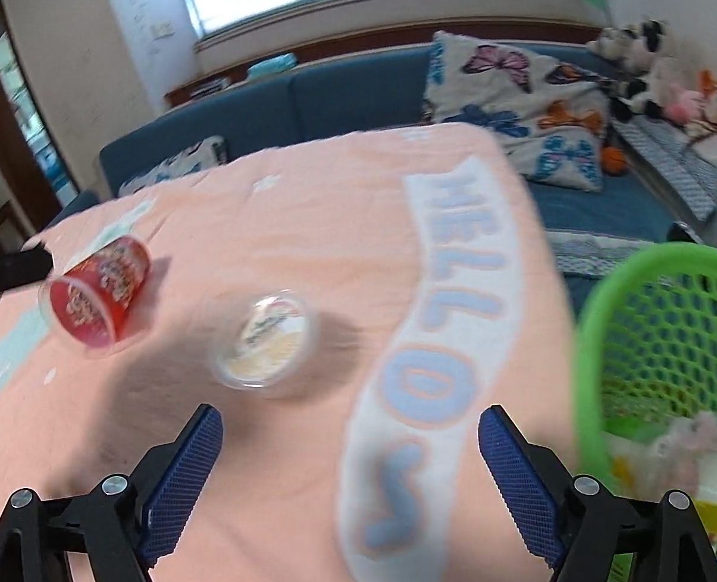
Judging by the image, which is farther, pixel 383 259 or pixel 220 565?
pixel 383 259

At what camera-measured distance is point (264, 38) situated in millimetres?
1584

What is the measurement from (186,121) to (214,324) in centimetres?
135.6

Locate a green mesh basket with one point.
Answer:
[591,343]

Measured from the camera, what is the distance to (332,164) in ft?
1.473

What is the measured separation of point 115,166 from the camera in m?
1.401

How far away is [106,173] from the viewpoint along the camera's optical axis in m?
1.428

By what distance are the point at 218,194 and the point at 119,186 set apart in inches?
55.98

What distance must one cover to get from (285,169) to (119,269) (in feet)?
0.868

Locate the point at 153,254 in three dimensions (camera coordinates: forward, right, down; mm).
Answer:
(387, -244, -47)

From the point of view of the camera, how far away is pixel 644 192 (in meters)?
0.782

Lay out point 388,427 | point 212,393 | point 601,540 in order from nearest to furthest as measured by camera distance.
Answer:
point 601,540
point 388,427
point 212,393

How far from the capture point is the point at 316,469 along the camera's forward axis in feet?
0.563

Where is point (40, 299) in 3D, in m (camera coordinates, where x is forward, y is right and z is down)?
(0.242, -0.292, 0.003)

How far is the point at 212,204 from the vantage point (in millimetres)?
443

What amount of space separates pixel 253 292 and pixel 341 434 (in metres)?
0.149

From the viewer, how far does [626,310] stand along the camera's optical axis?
0.210m

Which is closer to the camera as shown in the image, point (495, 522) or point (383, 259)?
point (495, 522)
